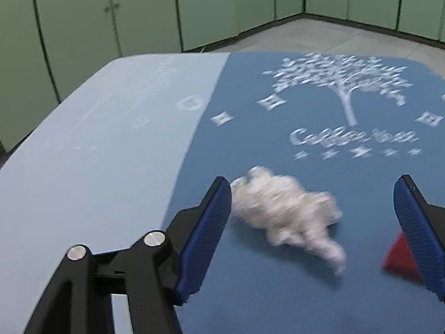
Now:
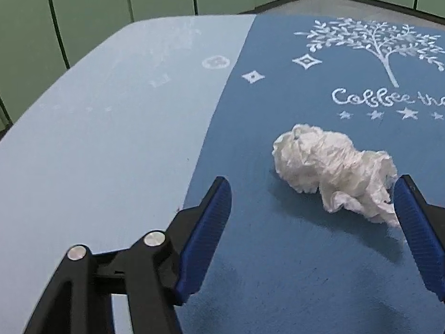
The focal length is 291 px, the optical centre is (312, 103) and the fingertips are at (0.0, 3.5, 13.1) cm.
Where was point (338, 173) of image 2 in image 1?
[280, 214]
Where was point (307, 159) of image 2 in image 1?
[255, 201]
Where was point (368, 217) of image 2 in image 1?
[308, 250]
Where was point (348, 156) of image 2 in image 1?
[290, 198]
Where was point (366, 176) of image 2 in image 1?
[305, 216]
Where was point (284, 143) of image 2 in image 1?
[238, 186]
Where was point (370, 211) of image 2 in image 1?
[309, 246]
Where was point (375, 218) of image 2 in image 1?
[313, 252]
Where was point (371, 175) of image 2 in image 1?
[309, 215]
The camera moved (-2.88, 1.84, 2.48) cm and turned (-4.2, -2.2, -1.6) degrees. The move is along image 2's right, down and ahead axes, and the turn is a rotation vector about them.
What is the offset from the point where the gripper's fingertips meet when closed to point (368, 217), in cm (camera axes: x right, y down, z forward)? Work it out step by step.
In image 1: (308, 250)
Lens distortion: too large to triangulate
Depth ≈ 14.4 cm
Right of the camera ≈ 3.0 cm
Down from the camera ≈ 6.1 cm
From the fingertips = (right, down, depth) − fingertips = (3.0, 6.1, 14.4) − (0.0, 3.5, 13.1) = (3.0, 2.6, 1.3) cm
Between the fingers? no
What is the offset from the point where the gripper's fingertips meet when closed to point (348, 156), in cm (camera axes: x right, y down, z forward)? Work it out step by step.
In image 1: (290, 198)
Lens distortion: small
Corrected for the turn = (290, 198) rotated by (4.2, 2.2, 1.6) degrees = (299, 174)
Parallax in x = 299 − 348 = -49 px
Pixels from centre = 299 − 312 = -13 px
Depth = (focal length × move right − pixels from centre × move ahead) / parallax = (291 × (-2.88) − (-13) × 2.48) / (-49) = (-838.08 − (-32.24)) / (-49) = -805.84 / (-49) = 16.4 cm
Right of the camera = (x − centre x) × depth / focal length = (348 − 312) × 16.4 / 291 = 2.0 cm
Down from the camera = (y − centre y) × depth / focal length = (156 − 103) × 16.4 / 291 = 3.0 cm
From the fingertips = (right, down, depth) − fingertips = (2.0, 3.0, 16.4) − (0.0, 3.5, 13.1) = (2.0, -0.5, 3.3) cm
Between the fingers? no
